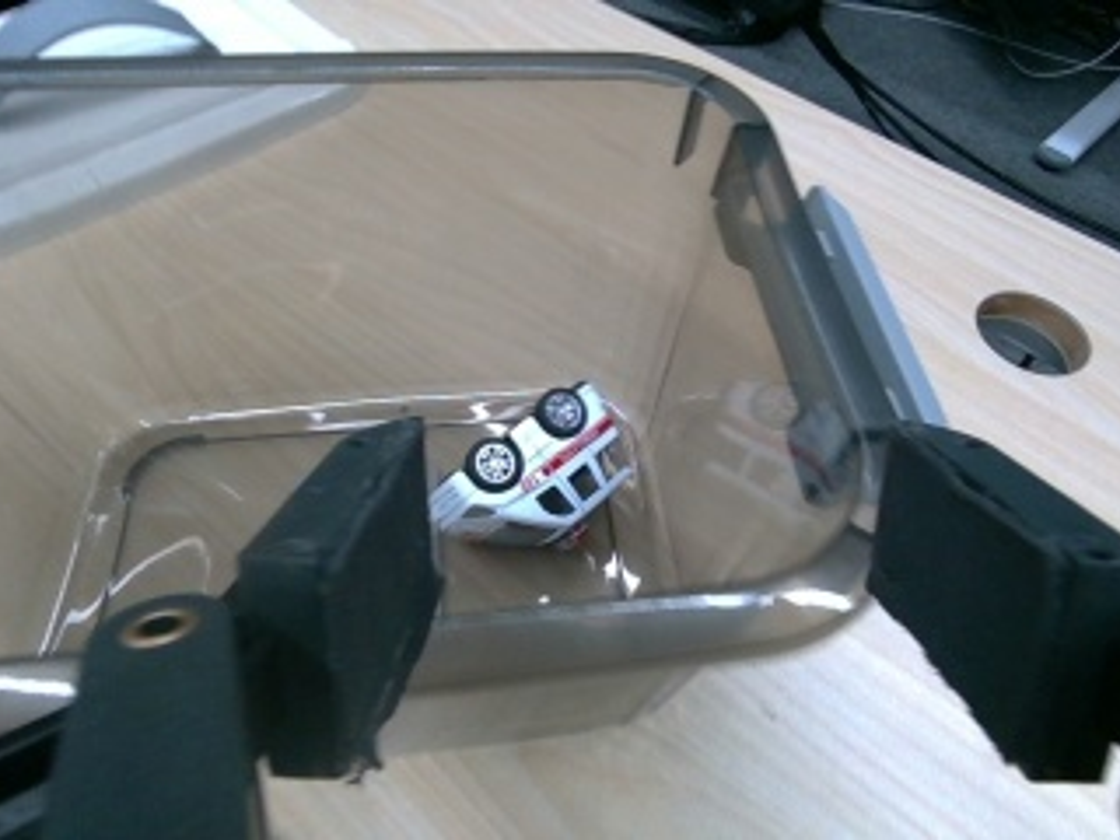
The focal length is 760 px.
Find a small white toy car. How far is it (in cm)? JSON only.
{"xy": [540, 477], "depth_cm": 23.0}
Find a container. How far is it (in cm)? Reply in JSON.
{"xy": [509, 225], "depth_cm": 24.2}
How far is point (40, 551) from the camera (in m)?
0.246
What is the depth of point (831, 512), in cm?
13.7
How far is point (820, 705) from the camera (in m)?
0.236
